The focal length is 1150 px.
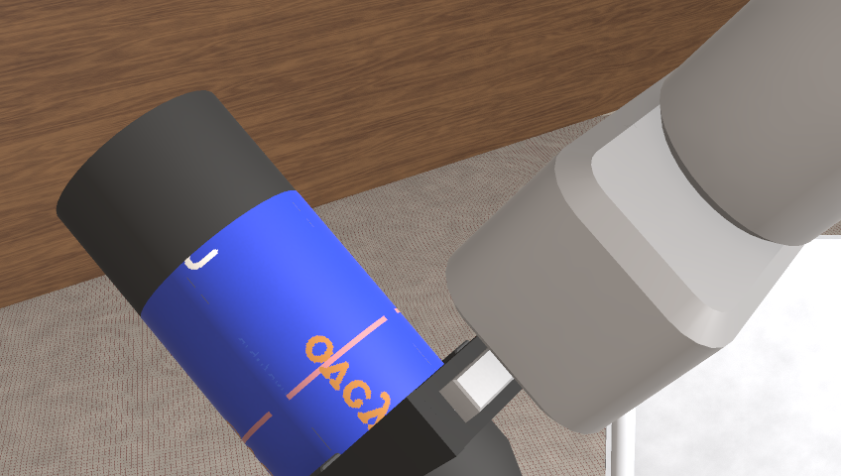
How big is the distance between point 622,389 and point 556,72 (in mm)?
4075

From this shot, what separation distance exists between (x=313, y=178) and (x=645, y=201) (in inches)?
137.01

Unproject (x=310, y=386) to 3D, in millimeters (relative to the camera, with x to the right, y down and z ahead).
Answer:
(-30, 40, 314)

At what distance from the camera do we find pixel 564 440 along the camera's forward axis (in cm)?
241.9

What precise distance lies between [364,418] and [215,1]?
3107 mm

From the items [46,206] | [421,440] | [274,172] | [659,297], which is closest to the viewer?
[659,297]

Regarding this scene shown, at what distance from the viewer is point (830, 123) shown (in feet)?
0.691

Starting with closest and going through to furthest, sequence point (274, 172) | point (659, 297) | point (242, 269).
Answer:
point (659, 297) < point (242, 269) < point (274, 172)

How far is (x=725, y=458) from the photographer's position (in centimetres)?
136.5

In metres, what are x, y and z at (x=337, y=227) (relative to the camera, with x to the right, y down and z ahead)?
(-0.256, -0.032, 3.546)

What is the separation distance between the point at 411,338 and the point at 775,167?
0.459ft

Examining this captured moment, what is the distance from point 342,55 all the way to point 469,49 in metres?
0.527

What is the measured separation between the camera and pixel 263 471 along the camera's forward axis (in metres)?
2.372

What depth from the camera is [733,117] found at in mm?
221

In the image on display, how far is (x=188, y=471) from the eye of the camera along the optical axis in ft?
7.826

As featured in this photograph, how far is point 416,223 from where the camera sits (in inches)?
139.51

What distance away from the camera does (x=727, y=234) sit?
0.230m

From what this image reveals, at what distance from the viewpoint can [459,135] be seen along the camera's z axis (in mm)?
4012

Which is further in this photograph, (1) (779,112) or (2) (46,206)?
(2) (46,206)

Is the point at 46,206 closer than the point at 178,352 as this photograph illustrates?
No

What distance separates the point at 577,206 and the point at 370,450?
8.1 centimetres

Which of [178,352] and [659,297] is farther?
[178,352]

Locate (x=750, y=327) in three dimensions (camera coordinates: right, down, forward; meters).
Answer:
(0.371, 0.101, 1.292)
